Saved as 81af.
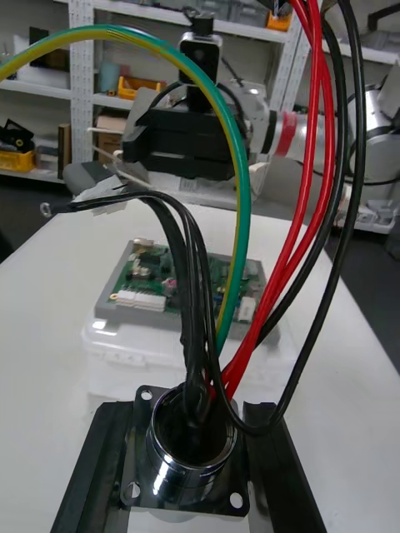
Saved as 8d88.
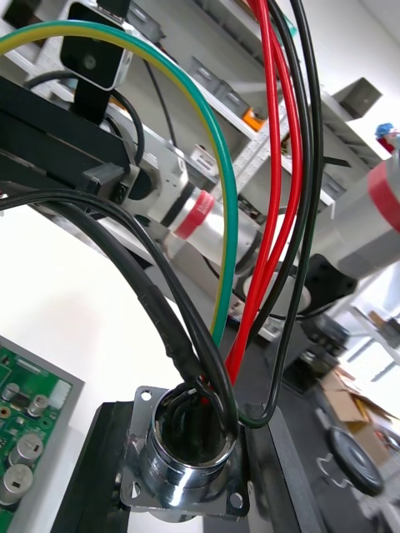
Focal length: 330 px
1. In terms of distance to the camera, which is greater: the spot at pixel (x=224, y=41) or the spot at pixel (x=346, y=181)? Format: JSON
{"value": "spot at pixel (x=346, y=181)"}
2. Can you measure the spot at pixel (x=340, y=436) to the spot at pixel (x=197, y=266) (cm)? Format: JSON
{"value_cm": 152.9}
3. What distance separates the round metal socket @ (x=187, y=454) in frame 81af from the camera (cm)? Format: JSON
{"value_cm": 8.8}
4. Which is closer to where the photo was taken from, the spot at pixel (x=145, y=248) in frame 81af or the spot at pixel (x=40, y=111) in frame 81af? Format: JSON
{"value": "spot at pixel (x=145, y=248) in frame 81af"}
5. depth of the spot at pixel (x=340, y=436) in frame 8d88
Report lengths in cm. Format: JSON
{"value_cm": 217.9}
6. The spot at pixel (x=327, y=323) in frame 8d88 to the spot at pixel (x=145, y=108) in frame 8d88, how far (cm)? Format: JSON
{"value_cm": 221.9}
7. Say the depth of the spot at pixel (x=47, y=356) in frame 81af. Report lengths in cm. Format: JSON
{"value_cm": 45.9}
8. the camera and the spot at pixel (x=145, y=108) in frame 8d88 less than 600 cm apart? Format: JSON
{"value": true}
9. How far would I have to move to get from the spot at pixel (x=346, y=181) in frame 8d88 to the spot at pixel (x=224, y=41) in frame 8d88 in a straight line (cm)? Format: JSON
{"value_cm": 146.8}
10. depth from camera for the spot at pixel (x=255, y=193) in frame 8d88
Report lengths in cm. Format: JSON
{"value_cm": 279.8}
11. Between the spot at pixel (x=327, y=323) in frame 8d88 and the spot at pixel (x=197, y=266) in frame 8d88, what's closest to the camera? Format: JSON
{"value": "spot at pixel (x=197, y=266) in frame 8d88"}
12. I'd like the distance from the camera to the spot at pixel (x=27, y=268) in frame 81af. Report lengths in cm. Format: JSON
{"value_cm": 63.2}
